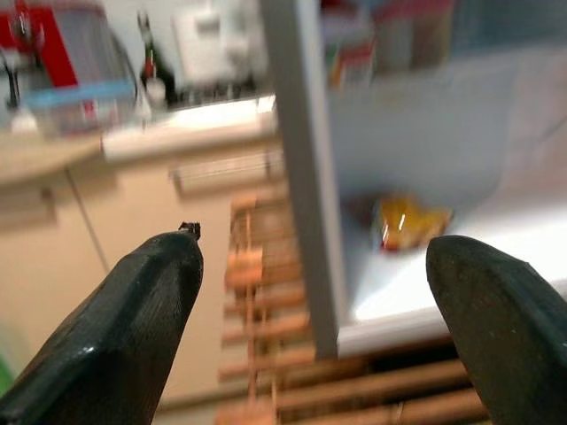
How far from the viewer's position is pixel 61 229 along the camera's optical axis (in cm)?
73.3

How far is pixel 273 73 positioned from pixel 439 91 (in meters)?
0.294

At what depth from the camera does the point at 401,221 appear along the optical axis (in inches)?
14.98

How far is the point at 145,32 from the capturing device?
0.975 meters

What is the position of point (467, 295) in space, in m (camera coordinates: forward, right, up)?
(0.082, 0.041, -0.019)

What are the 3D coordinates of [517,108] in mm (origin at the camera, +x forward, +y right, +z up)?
(456, 293, 132)

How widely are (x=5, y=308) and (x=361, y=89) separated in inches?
35.24

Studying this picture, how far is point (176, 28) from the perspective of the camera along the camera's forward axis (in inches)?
33.89

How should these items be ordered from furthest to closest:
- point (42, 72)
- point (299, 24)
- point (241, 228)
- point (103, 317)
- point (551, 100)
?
1. point (42, 72)
2. point (241, 228)
3. point (551, 100)
4. point (299, 24)
5. point (103, 317)

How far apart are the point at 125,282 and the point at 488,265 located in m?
0.074

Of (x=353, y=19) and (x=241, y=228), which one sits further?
(x=241, y=228)

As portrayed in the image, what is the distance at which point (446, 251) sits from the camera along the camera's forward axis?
0.090m

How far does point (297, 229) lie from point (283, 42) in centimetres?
12.8

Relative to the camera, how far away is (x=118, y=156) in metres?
0.686

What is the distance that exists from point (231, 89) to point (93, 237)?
45.9 cm

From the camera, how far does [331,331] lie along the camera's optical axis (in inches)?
12.44

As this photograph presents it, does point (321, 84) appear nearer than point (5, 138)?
Yes

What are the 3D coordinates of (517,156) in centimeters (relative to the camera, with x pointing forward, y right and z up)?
(48.2, 31.0, 7.5)

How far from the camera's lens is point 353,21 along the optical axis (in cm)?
33.0

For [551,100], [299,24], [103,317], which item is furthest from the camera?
[551,100]

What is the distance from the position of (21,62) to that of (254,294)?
901 millimetres

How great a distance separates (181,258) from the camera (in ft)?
0.269

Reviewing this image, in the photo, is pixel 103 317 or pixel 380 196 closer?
pixel 103 317
